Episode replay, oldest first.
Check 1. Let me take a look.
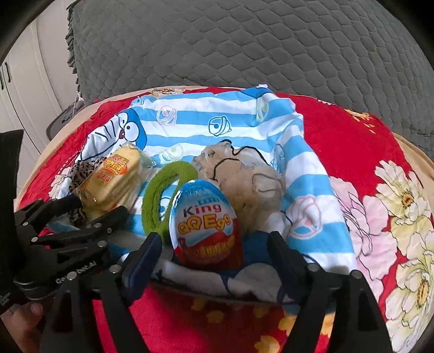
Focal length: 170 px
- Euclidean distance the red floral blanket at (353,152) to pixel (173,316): 31.1 centimetres
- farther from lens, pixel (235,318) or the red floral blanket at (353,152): The red floral blanket at (353,152)
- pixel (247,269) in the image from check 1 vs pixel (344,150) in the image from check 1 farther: Pixel (344,150) in the image from check 1
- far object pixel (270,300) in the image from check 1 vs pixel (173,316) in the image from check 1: Pixel (173,316) in the image from check 1
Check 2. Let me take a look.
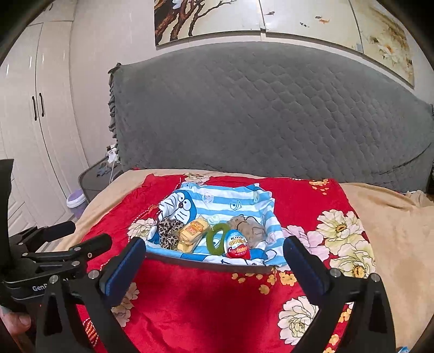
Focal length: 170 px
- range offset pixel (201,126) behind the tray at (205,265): 34.4 centimetres
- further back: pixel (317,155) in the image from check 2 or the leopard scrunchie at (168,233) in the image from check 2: Pixel (317,155) in the image from check 2
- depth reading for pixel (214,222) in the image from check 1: 10.9 centimetres
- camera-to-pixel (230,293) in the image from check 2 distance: 28.9 centimetres
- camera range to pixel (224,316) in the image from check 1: 11.1 centimetres
